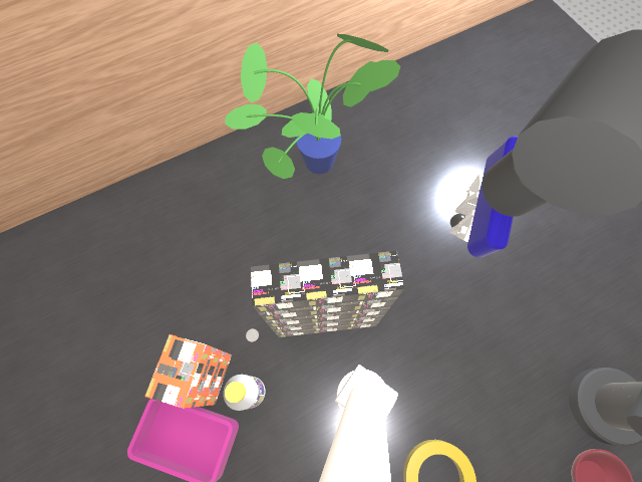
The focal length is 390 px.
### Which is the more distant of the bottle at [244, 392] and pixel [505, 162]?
bottle at [244, 392]

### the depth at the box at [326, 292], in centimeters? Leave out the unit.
48.5

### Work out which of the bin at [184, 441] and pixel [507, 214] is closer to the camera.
pixel [507, 214]

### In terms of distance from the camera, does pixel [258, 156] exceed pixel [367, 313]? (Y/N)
Y

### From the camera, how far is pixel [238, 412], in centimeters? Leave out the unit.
71.1

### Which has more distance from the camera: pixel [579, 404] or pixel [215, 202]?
pixel [215, 202]

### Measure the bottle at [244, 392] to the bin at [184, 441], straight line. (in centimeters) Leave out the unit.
20.1

